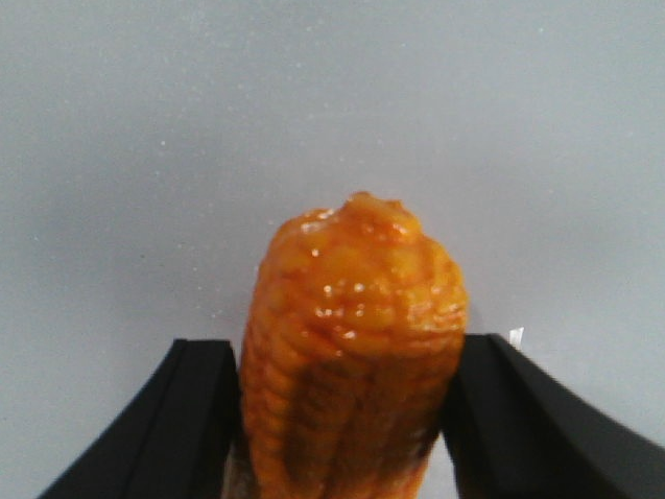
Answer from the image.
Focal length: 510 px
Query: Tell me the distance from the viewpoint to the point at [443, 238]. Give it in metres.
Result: About 0.131 metres.
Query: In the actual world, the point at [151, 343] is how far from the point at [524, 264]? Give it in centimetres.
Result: approx 10.2 centimetres
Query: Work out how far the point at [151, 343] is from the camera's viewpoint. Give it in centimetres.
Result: Close to 14.3 centimetres.
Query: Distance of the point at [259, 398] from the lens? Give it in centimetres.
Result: The depth is 9.7 centimetres.
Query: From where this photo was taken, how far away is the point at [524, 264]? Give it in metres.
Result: About 0.131 metres from the camera.
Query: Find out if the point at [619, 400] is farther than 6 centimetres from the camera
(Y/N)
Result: Y
